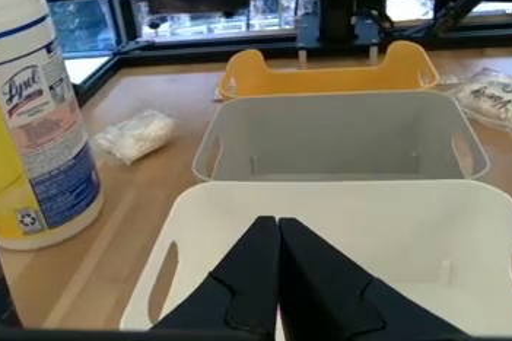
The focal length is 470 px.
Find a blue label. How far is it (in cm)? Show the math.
Location: (66, 188)
Opposite edges: (40, 206), (95, 170)
Span in pixels = sqrt((95 - 40)**2 + (206 - 170)**2) = 66 px
Physical span ~ 5.8 cm
Distance = focal length * physical span / span in pixels = 470 * 5.8 / 66 = 41.3 cm
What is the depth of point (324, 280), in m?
0.073
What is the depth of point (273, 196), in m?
0.293
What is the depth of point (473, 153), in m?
0.315
